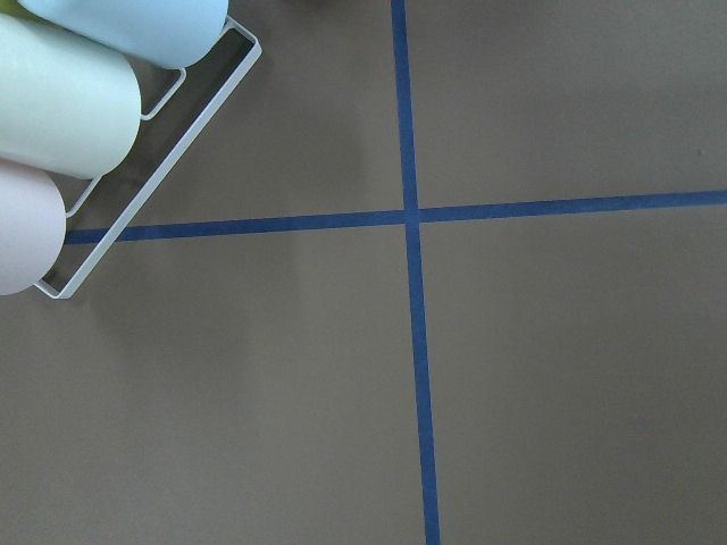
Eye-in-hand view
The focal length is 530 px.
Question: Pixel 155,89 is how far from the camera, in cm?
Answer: roughly 36.6 cm

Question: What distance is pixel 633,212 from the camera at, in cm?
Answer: roughly 36.7 cm

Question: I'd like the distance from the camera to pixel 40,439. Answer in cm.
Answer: roughly 36.5 cm

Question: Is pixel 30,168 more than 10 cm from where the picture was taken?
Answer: yes

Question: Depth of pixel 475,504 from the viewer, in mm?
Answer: roughly 361 mm

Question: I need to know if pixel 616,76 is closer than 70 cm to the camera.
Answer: yes

